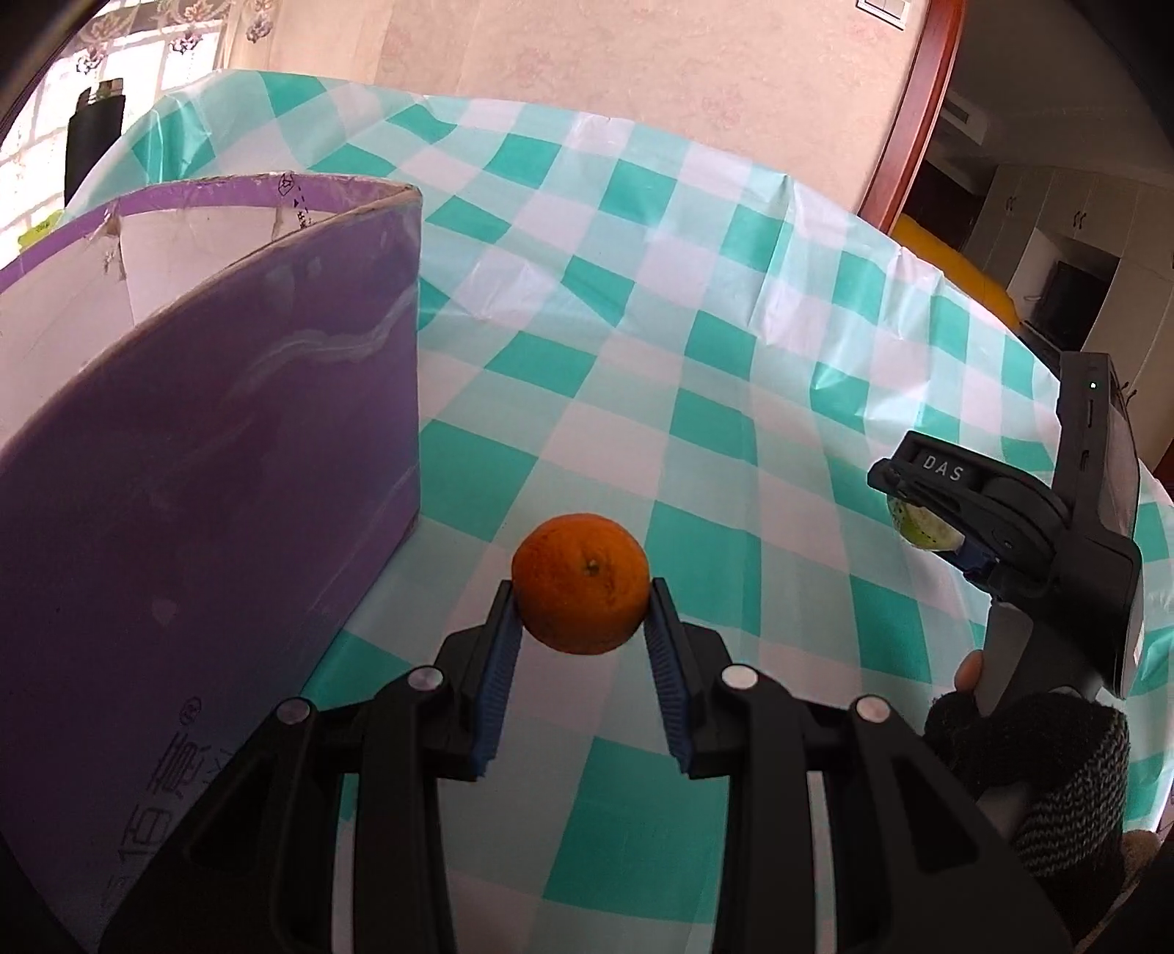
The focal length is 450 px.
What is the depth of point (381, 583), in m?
0.144
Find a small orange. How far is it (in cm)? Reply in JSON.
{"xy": [580, 571], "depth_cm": 10.4}
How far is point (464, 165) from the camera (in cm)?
32.3
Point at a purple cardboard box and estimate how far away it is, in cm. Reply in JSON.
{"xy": [210, 419], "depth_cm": 5.0}
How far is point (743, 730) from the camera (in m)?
0.067
